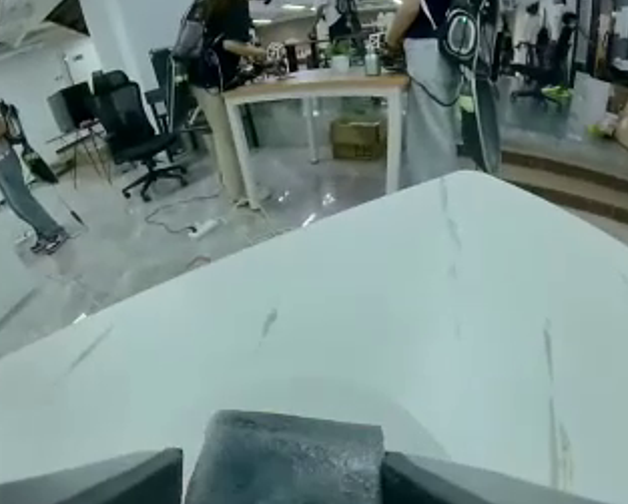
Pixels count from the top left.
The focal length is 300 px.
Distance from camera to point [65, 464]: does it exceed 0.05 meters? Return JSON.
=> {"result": true}
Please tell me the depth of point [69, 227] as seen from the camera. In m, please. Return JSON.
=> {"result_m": 2.474}
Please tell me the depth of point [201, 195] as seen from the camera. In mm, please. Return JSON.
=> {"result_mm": 2503}
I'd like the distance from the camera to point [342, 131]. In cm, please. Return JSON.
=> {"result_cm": 274.5}
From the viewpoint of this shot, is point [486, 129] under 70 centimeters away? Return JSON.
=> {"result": false}
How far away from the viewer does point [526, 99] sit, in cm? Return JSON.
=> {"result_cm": 354.7}
